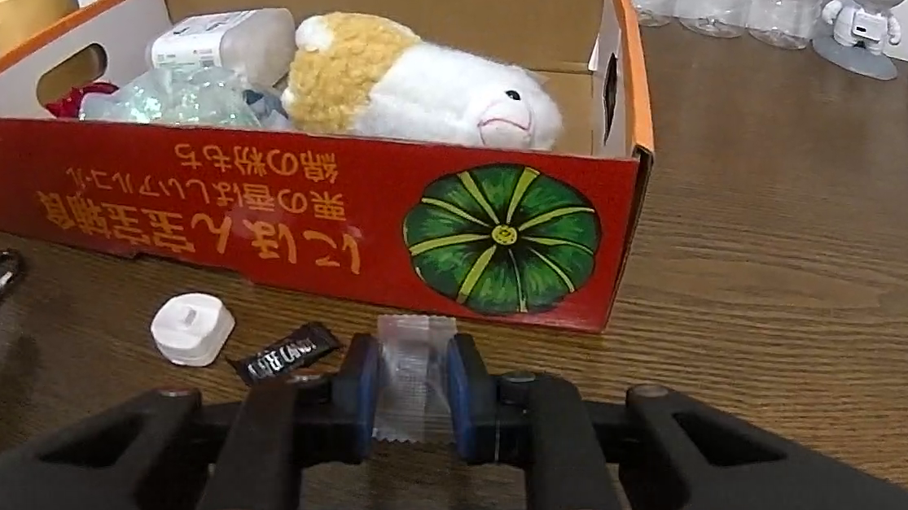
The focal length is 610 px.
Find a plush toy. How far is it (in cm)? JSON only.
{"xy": [362, 76], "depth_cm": 24.1}
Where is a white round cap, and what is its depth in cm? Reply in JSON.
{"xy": [190, 329], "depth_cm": 19.6}
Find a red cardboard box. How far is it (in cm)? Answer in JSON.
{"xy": [484, 234], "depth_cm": 18.0}
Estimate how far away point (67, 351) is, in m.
0.199
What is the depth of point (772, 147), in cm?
29.6
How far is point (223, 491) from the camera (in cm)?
6.2
